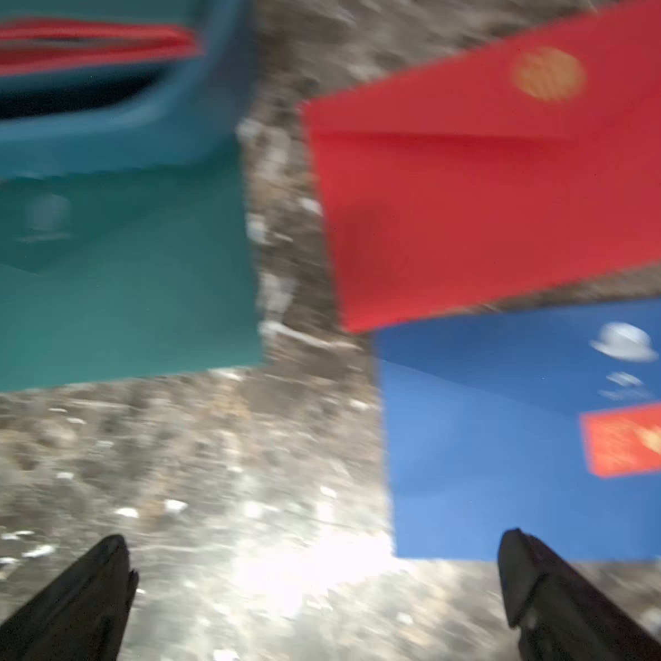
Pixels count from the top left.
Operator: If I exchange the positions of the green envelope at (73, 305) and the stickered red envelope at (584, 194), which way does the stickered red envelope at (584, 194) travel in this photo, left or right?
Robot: left
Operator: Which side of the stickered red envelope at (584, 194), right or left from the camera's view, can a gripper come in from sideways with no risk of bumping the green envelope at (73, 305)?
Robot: right
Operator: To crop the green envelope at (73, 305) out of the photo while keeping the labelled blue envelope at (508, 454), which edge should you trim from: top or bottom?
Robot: top
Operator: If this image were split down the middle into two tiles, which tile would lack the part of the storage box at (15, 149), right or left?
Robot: right
